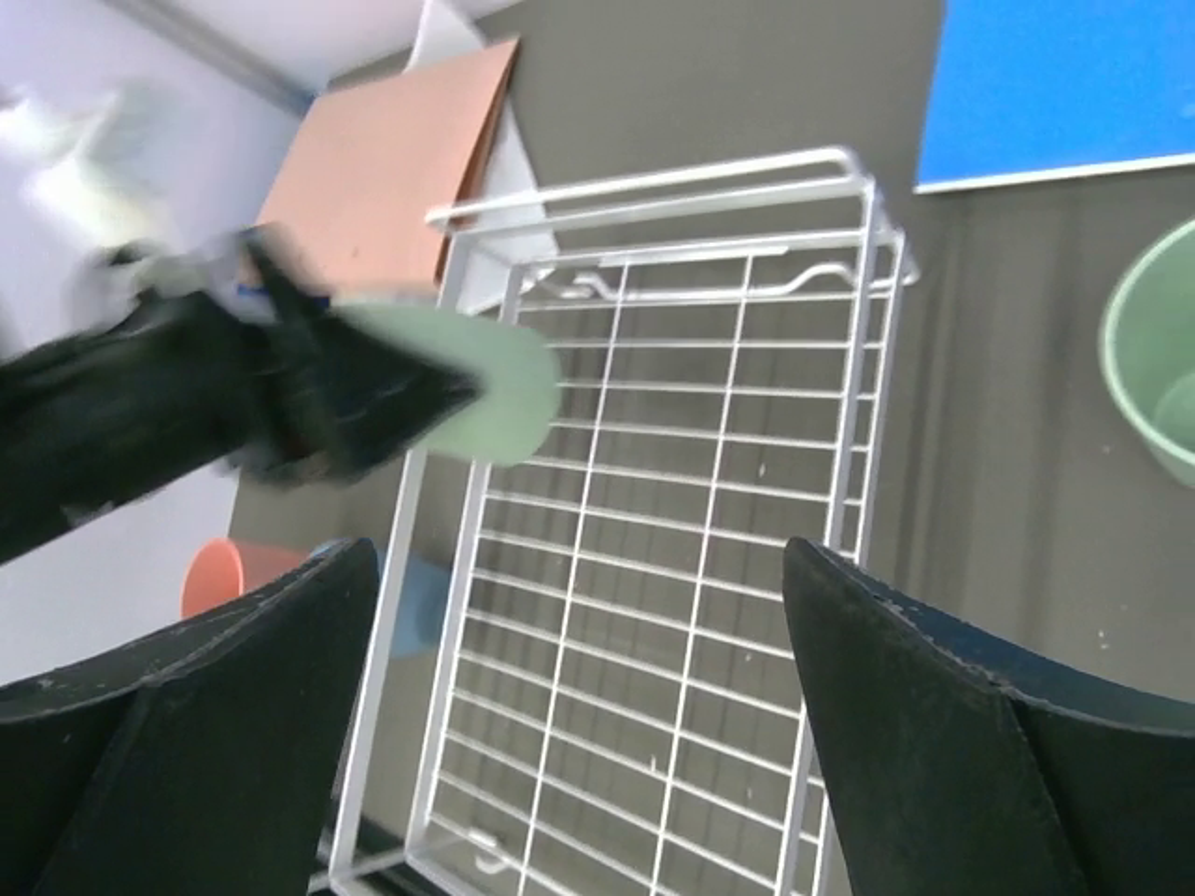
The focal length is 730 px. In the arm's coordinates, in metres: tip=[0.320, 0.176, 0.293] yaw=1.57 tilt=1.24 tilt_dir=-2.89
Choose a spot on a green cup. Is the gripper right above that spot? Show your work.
Green cup: pixel (1147, 336)
Spot straight below the gripper: (905, 624)
Gap right in the image ≈ 0.116 m
Gap up in the image ≈ 0.098 m
Image right, in the arm's axes = (cos(yaw), sin(yaw)) = (cos(1.57), sin(1.57)) = (0.001, 1.000)
Image up, in the arm's axes = (-sin(yaw), cos(yaw)) = (-1.000, 0.001)
Move = gap right × image right + gap up × image up = 0.116 × (0.001, 1.000) + 0.098 × (-1.000, 0.001) = (-0.098, 0.116) m
New position = tip + move = (0.320, 0.176) + (-0.098, 0.116) = (0.222, 0.292) m
Length of the move = √((-0.098)² + 0.116²) = 0.152 m
Lined up (within 0.02 m)? 0.152 ≥ 0.02, so no
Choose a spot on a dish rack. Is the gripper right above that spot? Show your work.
Dish rack: pixel (620, 745)
Spot straight below the gripper: (905, 624)
Gap right in the image ≈ -0.174 m
Gap up in the image ≈ -0.066 m
Image right, in the arm's axes = (cos(yaw), sin(yaw)) = (cos(1.57), sin(1.57)) = (0.001, 1.000)
Image up, in the arm's axes = (-sin(yaw), cos(yaw)) = (-1.000, 0.001)
Move = gap right × image right + gap up × image up = -0.174 × (0.001, 1.000) + (-0.066) × (-1.000, 0.001) = (0.066, -0.174) m
New position = tip + move = (0.320, 0.176) + (0.066, -0.174) = (0.386, 0.002) m
Length of the move = √(0.066² + (-0.174)²) = 0.186 m
Lined up (within 0.02 m)? 0.186 ≥ 0.02, so no
